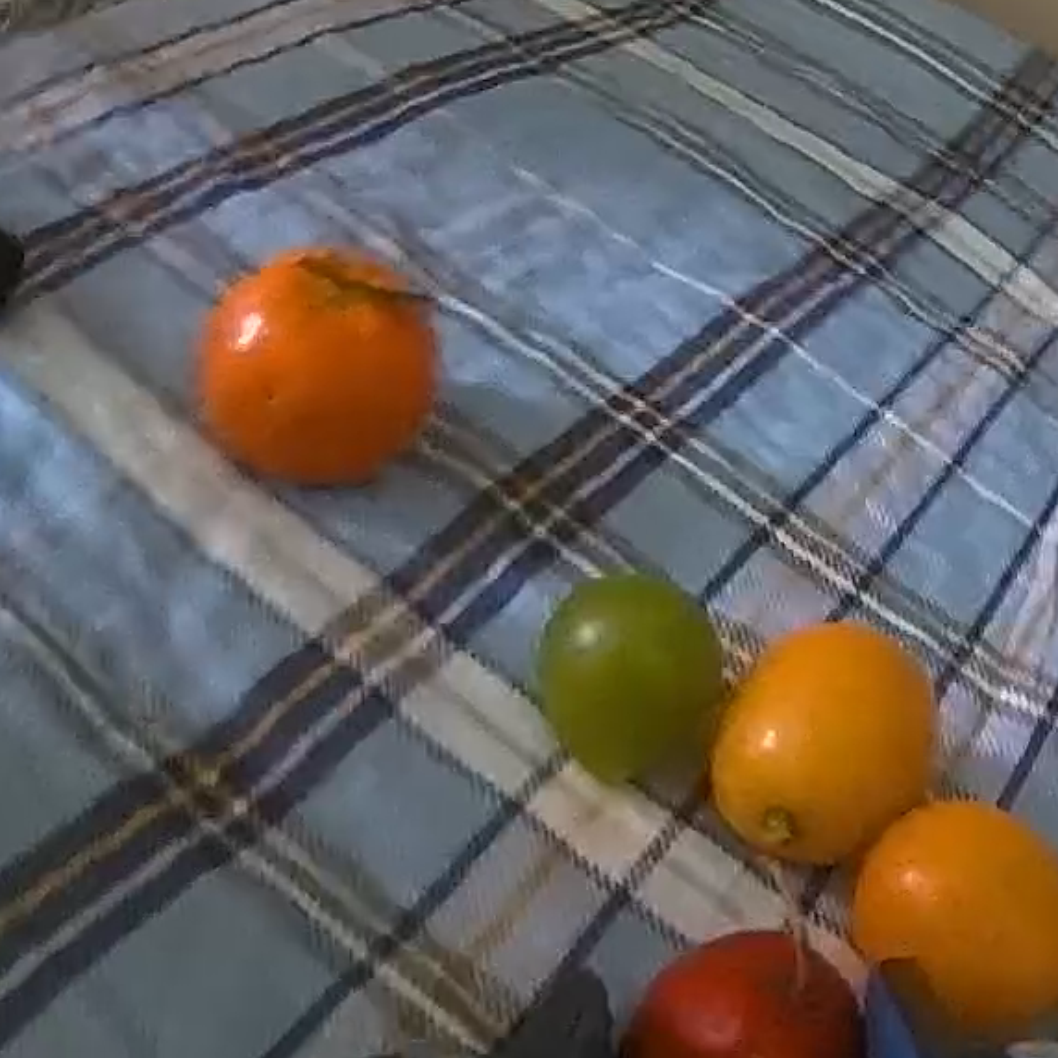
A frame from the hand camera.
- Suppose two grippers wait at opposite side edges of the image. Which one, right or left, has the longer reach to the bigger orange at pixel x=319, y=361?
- right
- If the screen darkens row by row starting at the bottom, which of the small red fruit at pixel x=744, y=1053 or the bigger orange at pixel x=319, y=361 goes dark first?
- the small red fruit
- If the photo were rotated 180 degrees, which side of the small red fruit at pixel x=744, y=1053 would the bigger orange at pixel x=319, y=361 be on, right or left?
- right
